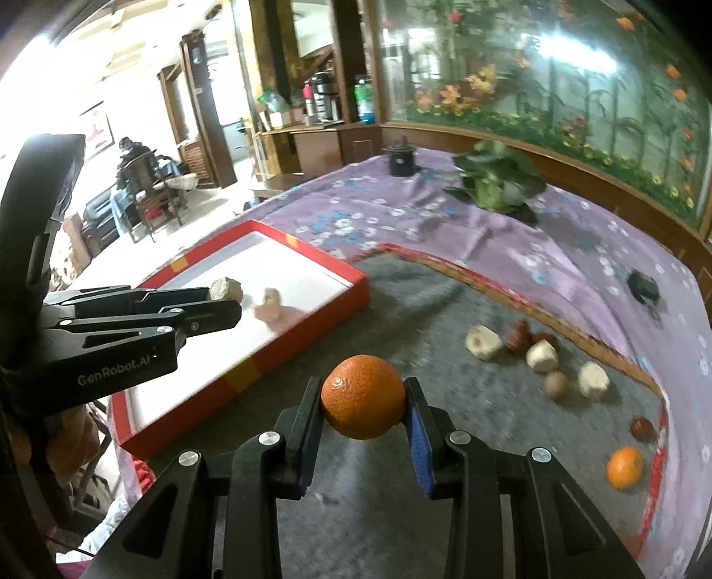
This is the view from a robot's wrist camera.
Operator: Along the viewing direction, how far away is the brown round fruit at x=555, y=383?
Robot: 6.4 inches
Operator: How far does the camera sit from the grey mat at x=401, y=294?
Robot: 10.4 inches
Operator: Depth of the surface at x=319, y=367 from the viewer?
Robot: 8.5 inches
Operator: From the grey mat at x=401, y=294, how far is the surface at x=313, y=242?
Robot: 6.4 inches
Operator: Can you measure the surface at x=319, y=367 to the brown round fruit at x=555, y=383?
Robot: 7.4 inches
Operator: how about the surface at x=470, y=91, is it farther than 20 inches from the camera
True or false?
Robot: true
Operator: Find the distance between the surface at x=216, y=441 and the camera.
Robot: 7.0 inches
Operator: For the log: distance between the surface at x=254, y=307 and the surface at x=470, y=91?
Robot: 53.9 inches
